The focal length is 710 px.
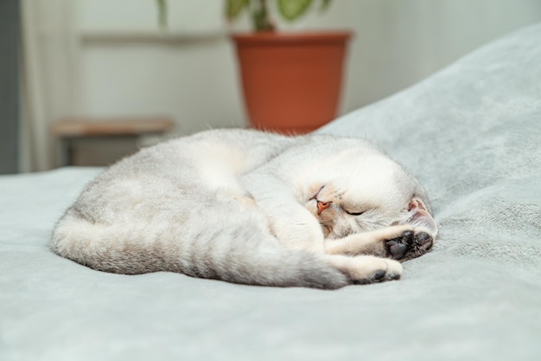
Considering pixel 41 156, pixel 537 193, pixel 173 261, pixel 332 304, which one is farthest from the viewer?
pixel 41 156

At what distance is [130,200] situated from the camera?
1.34 meters

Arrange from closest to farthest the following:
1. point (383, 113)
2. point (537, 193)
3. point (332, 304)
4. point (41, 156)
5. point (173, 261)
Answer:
point (332, 304) < point (173, 261) < point (537, 193) < point (383, 113) < point (41, 156)

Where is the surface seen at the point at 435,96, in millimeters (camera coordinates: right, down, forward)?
(445, -226, 1908)

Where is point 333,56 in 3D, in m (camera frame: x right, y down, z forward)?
(0.34, -0.67, 3.83)

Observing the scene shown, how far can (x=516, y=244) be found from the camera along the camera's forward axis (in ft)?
4.14

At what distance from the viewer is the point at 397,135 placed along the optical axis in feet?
6.16

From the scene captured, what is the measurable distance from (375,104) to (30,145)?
8.47ft

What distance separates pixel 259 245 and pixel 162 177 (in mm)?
376

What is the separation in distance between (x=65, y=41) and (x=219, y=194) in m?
3.11

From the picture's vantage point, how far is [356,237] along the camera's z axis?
133cm

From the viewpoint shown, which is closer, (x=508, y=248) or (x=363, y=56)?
(x=508, y=248)

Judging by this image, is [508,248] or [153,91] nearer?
[508,248]

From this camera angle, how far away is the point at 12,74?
3.61 m

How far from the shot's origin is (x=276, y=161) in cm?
160

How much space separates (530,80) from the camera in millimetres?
1768

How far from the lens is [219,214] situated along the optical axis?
1.23 metres

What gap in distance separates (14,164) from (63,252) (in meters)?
2.42

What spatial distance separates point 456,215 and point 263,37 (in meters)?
2.44

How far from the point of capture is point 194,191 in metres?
1.36

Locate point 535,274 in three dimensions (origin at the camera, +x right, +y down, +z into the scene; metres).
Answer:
(0.43, 0.15, 1.15)

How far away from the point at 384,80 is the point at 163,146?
2.95m

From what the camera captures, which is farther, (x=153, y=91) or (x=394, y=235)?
(x=153, y=91)
